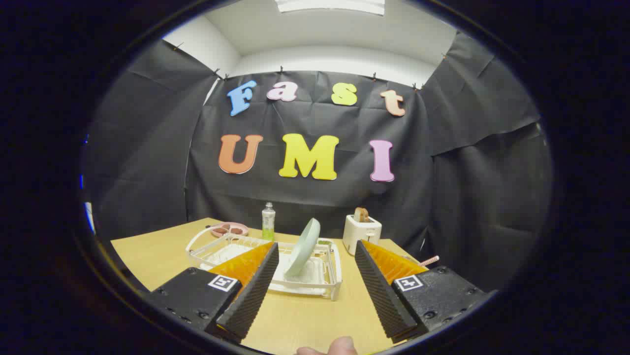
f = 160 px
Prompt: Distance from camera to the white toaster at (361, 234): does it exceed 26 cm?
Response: Yes.

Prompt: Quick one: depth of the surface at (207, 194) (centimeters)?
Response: 84.7 cm.

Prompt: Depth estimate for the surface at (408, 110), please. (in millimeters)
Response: 952 mm.

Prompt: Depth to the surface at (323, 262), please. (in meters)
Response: 0.496 m.

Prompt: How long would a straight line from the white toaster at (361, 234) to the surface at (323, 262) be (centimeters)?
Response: 19.5 cm.

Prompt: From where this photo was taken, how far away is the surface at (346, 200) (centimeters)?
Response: 90.4 cm.

